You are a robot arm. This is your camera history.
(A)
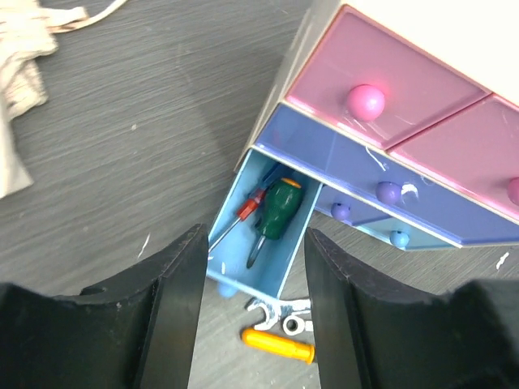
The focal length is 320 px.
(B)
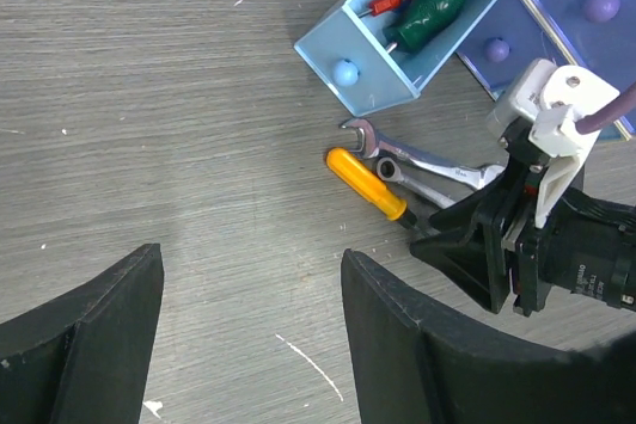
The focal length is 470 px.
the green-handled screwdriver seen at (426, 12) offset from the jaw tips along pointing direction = 23.9 cm
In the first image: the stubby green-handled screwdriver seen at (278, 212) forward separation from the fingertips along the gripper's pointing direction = 10.0 cm
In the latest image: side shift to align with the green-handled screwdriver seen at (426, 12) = right 12.3 cm
